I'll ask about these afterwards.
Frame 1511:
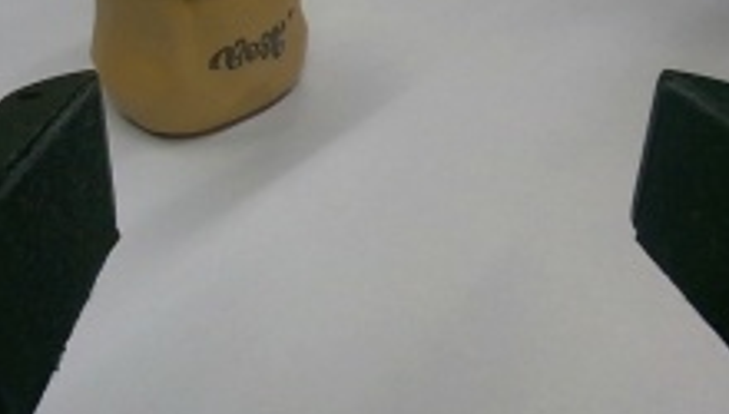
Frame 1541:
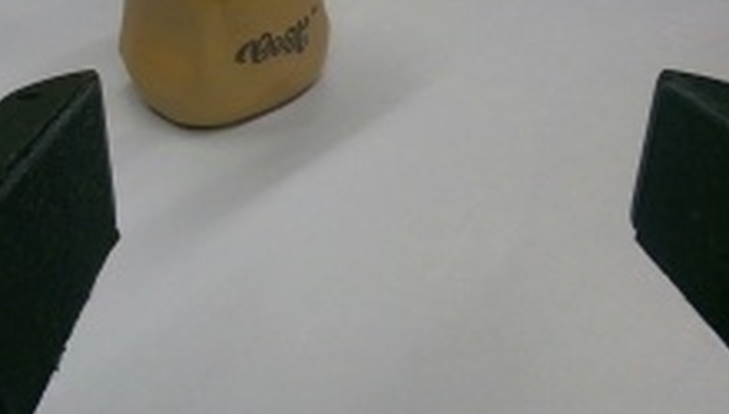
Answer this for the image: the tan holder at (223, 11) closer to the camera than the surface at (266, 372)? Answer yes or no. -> No.
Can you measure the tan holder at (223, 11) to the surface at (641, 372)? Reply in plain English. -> The distance is about 17.5 cm.
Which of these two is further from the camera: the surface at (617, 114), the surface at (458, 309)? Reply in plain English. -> The surface at (617, 114), I'd say.
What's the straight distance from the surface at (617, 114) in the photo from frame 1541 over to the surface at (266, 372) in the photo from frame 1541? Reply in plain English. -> 18.7 cm
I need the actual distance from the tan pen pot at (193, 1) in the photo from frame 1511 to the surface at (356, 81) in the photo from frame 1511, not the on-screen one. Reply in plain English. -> I'd say 9.1 cm.
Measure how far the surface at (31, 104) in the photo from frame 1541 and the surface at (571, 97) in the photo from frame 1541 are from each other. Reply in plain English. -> Close to 25.9 cm.
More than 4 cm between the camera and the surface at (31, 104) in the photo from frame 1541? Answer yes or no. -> Yes.
